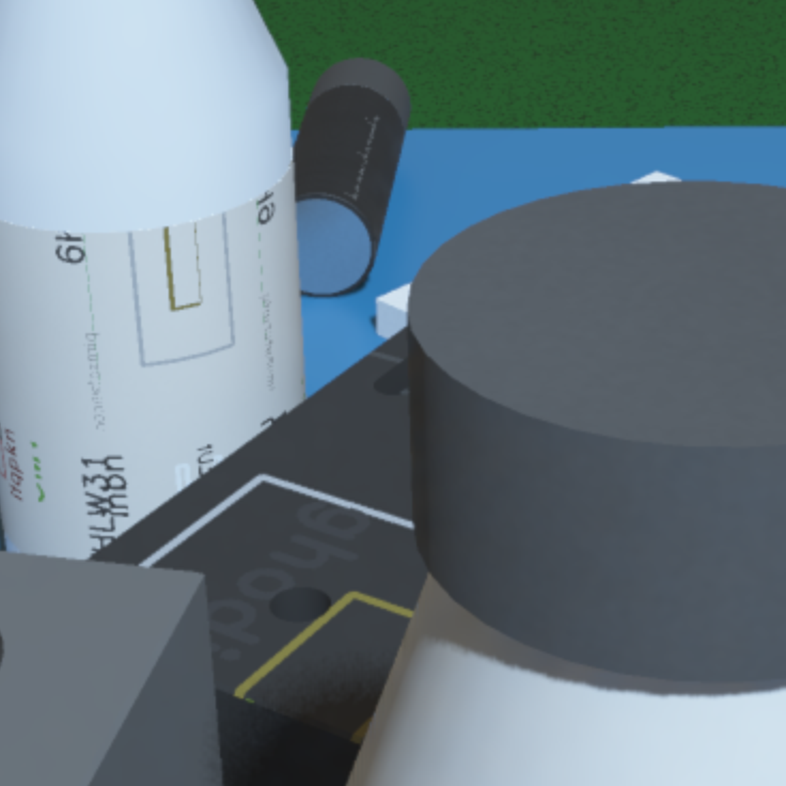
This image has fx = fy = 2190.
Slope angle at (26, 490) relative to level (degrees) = 90
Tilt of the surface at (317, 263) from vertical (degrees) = 0
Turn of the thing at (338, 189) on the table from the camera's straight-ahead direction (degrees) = 6
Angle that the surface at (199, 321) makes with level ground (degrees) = 90
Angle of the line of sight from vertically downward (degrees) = 61
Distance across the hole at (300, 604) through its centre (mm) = 7
